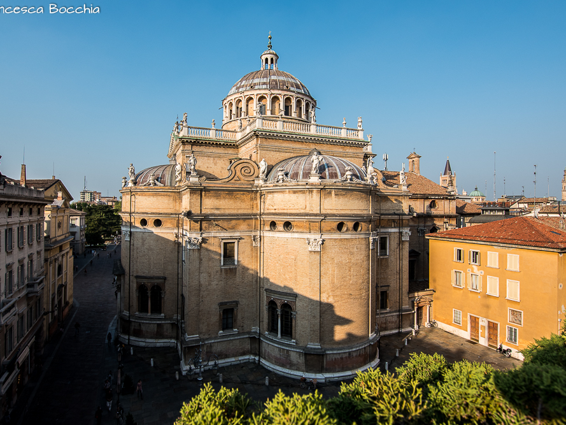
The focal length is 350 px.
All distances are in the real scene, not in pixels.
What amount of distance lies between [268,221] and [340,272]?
6.37 m

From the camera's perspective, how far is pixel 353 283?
24195mm

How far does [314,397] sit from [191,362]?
15.4 metres

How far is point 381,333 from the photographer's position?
31.5m

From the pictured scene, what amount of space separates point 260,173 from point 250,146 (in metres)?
5.69

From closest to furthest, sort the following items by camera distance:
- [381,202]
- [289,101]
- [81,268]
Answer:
[381,202] < [289,101] < [81,268]

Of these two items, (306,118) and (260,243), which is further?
(306,118)

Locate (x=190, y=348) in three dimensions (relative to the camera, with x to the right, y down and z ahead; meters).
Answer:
(-6.53, 9.58, 24.90)

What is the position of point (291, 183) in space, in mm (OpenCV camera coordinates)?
(622, -1977, 24308)

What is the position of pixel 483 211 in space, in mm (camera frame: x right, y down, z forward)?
(34542, -123, 60522)

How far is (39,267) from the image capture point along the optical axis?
30.0 m

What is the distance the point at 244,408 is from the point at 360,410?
4006 millimetres

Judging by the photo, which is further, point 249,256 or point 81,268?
point 81,268

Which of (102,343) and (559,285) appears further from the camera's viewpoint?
(102,343)

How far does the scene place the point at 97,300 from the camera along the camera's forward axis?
45.1m

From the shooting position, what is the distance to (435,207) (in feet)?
138

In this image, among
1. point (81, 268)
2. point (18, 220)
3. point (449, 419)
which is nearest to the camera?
point (449, 419)

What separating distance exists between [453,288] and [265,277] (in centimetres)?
1809

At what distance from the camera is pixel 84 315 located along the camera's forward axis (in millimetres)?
39283

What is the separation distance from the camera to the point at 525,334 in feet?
85.7

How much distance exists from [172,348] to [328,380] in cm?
1359

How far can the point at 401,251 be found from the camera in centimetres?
3183

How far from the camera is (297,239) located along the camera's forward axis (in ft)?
79.3
